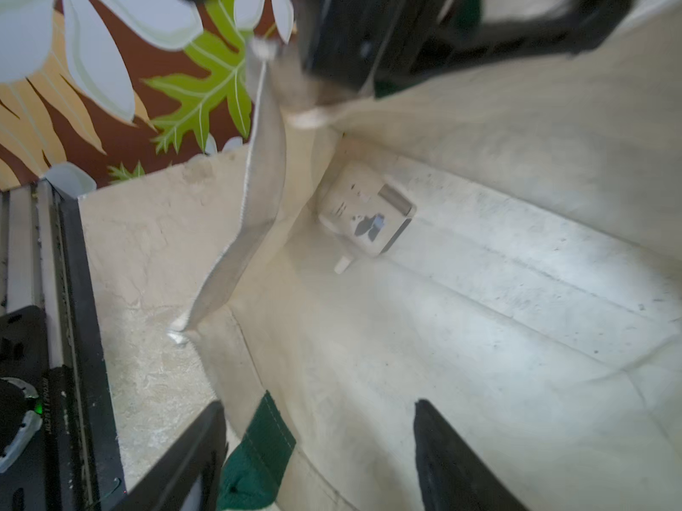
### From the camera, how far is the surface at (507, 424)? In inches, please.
~9.0 in

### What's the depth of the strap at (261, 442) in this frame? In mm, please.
~154 mm

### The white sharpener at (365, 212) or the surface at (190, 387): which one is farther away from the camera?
The white sharpener at (365, 212)

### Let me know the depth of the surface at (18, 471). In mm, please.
~175 mm

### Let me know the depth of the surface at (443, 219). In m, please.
~0.304 m

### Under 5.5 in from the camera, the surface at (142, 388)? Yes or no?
No

